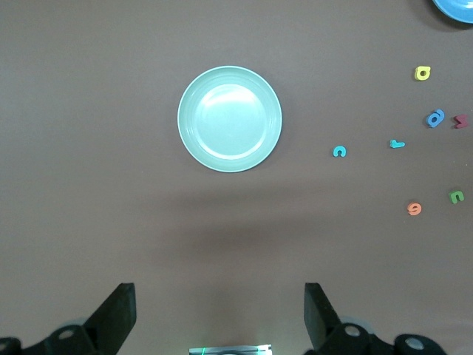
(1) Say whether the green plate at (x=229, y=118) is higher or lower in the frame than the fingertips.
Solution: higher
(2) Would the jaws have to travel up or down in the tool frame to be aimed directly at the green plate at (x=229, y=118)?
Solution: up
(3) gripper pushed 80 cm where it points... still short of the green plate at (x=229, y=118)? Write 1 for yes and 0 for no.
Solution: 0
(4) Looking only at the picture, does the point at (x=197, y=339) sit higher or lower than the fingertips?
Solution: lower
